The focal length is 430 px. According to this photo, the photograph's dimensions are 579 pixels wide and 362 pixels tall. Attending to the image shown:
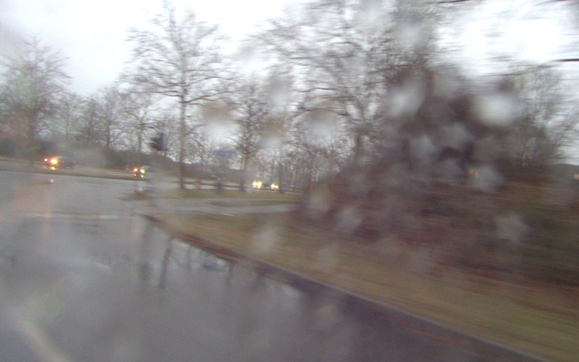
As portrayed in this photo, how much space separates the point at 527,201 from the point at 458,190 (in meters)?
2.54

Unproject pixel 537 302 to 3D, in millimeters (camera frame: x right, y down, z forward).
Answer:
(3854, 1812, 6305)

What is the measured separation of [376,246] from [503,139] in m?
7.03

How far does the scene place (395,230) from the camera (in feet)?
31.7

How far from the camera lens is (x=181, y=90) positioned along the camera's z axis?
32.7m

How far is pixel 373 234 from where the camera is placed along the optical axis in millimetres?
9710

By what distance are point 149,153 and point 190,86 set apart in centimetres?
910

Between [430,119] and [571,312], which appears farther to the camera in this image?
[430,119]

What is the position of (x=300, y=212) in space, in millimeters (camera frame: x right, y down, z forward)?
(356, 943, 13093)

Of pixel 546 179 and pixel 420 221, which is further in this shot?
pixel 546 179

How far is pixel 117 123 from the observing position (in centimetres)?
5370

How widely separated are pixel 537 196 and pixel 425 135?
4.35m

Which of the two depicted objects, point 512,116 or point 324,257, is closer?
point 324,257

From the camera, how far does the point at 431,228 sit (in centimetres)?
923

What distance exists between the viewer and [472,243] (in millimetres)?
8039

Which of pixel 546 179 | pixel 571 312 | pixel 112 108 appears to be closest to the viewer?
pixel 571 312

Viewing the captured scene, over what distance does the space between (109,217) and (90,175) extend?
31.3 meters

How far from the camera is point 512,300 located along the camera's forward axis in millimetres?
6442

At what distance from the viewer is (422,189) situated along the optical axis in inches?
448

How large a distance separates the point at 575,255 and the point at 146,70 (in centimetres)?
3212

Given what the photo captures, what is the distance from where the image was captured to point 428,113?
43.6 ft

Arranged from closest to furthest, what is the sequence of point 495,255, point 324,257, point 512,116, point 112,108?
1. point 495,255
2. point 324,257
3. point 512,116
4. point 112,108

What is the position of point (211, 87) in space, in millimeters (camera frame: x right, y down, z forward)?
(-5847, -6826, 33311)
